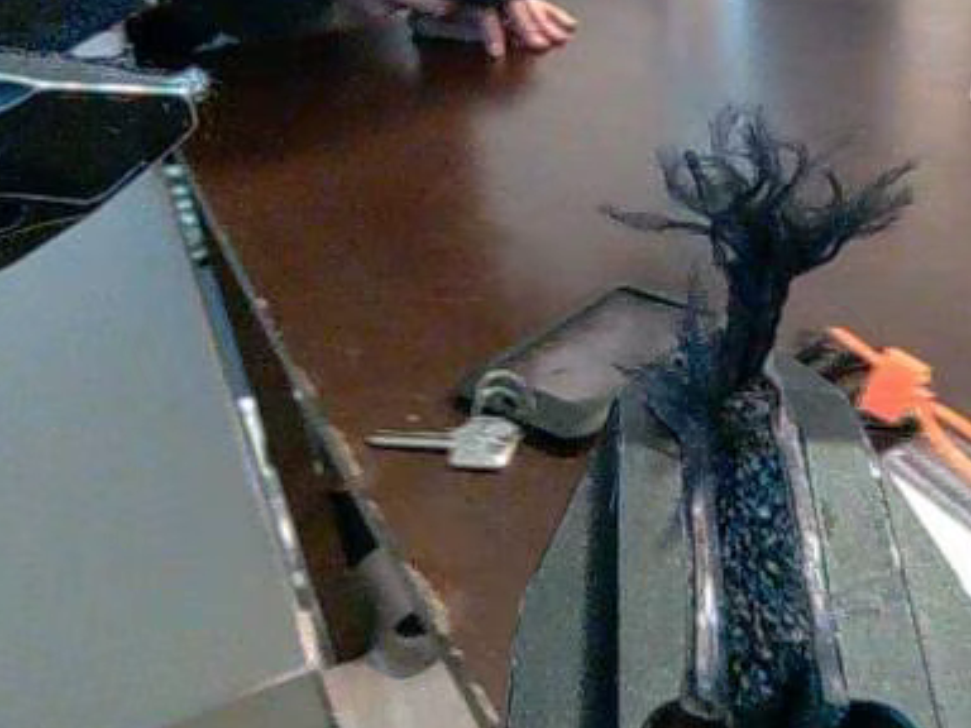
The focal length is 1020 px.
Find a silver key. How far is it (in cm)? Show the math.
Position in the image: (481, 443)
Opposite edges: (367, 442), (519, 442)
Apparent span = 519 - 367 = 152 px
True span ~ 5.5 cm
Distance = focal length * true span / apparent span = 1020 * 5.5 / 152 = 36.9 cm
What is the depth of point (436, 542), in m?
0.31
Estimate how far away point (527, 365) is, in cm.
39.2
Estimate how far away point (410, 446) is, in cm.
35.7
